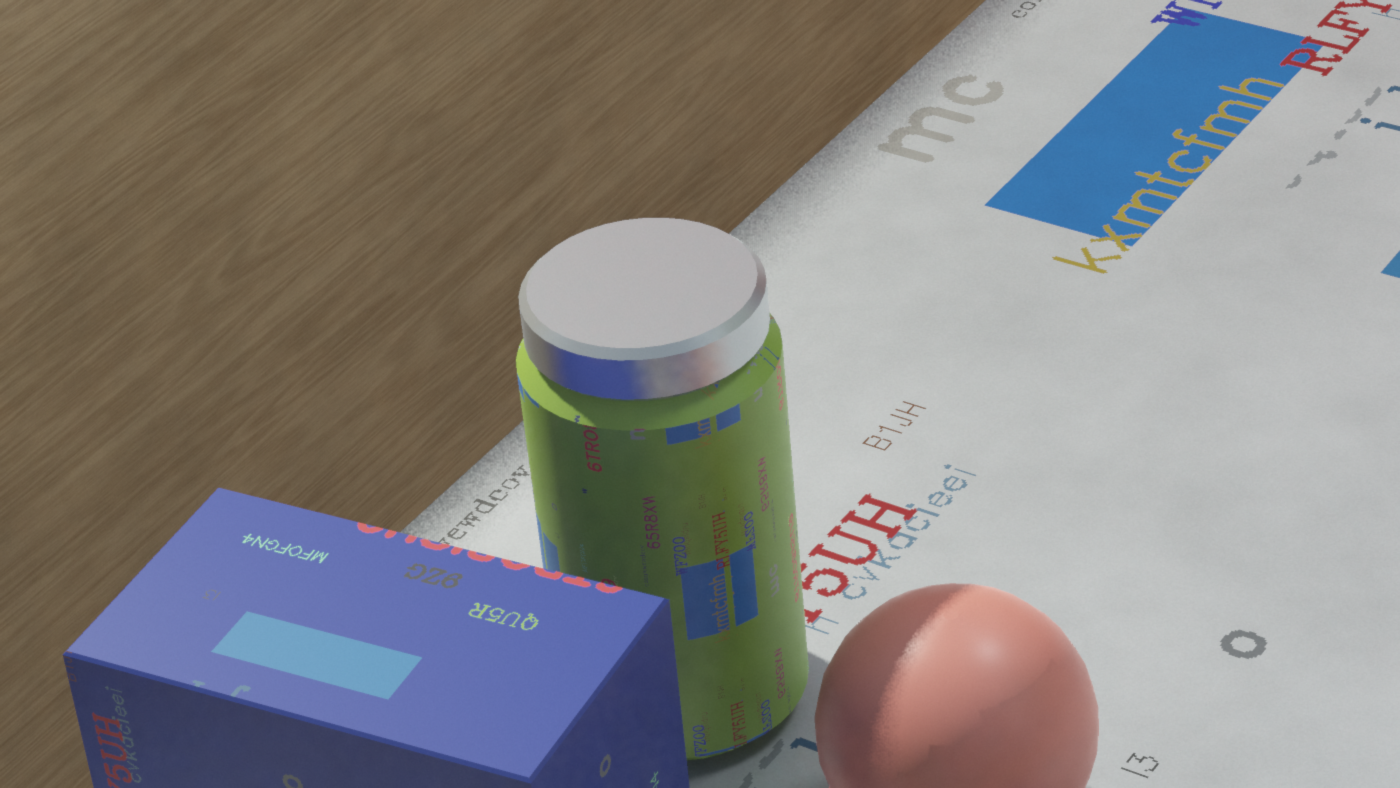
- Would you say the jar @ (x=671, y=455) sits under 35 cm away from the camera? (yes/no)
- no
- Would you say the surface at (x=832, y=459) sits under 160 cm away from the camera? (yes/no)
- yes
- Would you say the surface at (x=1011, y=775) sits under 40 cm away from the camera? (yes/no)
- no
- Would you say the surface at (x=735, y=64) sits under 60 cm away from the camera? (yes/no)
- no
- Would you say the surface at (x=572, y=106) sits under 320 cm away from the camera? (yes/no)
- yes
- Would you say the surface at (x=779, y=2) sits under 69 cm away from the camera? (yes/no)
- no
- How distant is the surface at (x=735, y=64) from the jar @ (x=671, y=455)?
- 69.6 cm
